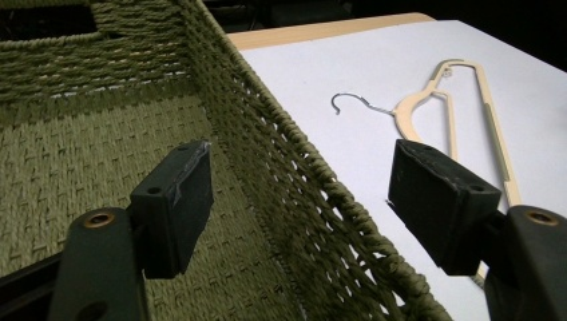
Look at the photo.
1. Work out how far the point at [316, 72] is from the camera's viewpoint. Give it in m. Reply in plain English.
The camera sees the point at [316, 72] at a depth of 0.423 m.
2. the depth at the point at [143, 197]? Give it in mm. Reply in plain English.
The z-distance from the camera to the point at [143, 197] is 70 mm.
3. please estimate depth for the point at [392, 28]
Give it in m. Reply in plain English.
In this image, the depth of the point at [392, 28] is roughly 0.568 m.
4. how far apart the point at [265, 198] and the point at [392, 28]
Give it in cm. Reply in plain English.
distance from the point at [265, 198] to the point at [392, 28] is roughly 50.7 cm
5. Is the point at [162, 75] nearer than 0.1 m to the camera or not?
No
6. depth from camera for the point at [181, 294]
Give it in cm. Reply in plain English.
The distance between the lens and the point at [181, 294] is 20.0 cm.
